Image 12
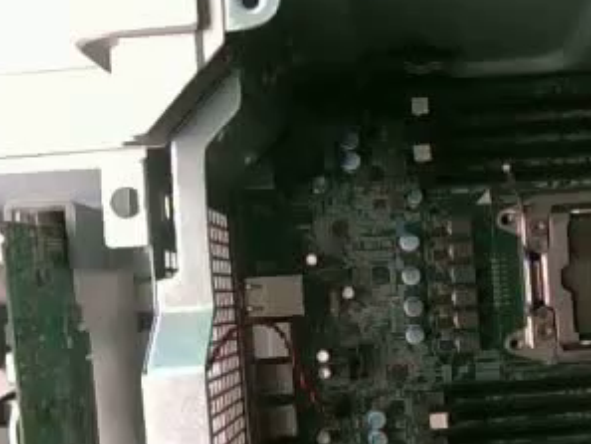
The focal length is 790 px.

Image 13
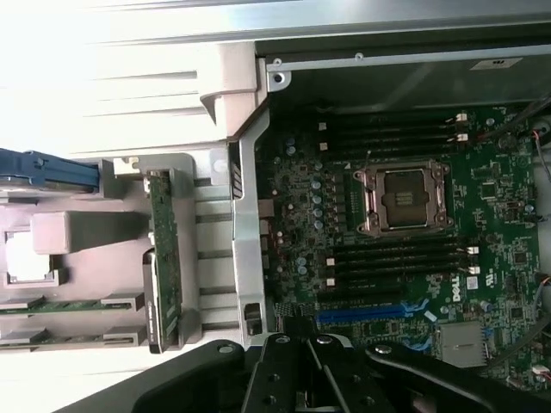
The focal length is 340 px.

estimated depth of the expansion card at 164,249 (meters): 0.306
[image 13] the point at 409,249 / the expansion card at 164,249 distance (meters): 0.245
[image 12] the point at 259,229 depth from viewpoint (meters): 0.355
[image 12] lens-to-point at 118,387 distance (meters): 0.376
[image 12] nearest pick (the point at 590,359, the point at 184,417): point at 184,417
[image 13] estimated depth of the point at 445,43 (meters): 0.219
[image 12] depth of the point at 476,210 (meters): 0.348
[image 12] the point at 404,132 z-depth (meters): 0.354
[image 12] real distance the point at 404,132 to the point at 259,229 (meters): 0.078
